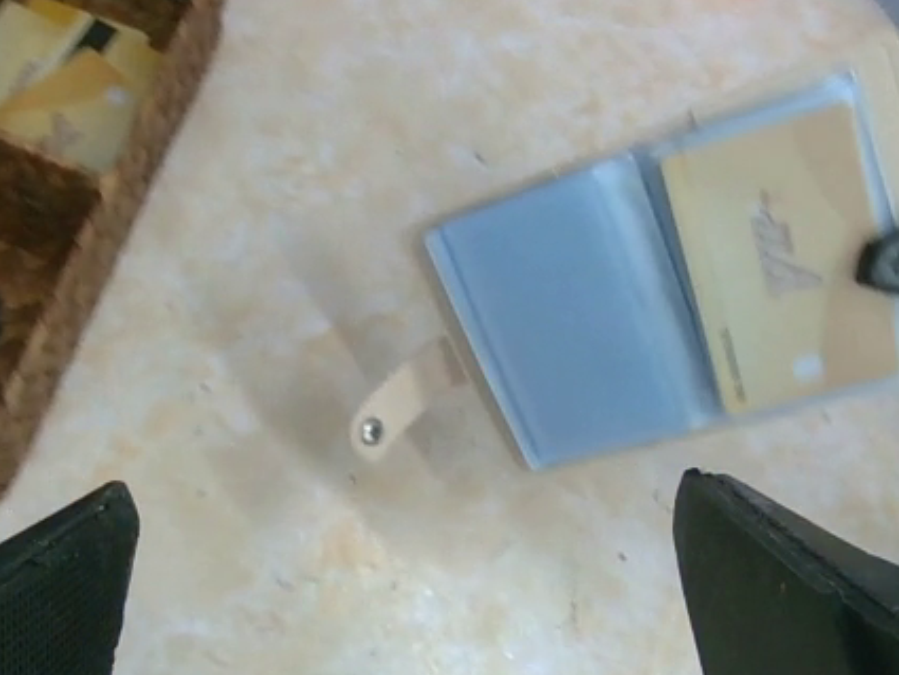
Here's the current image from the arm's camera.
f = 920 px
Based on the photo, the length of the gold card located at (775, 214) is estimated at 8 centimetres.
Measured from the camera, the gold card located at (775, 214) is 27 centimetres away.
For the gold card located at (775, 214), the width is 5 centimetres.
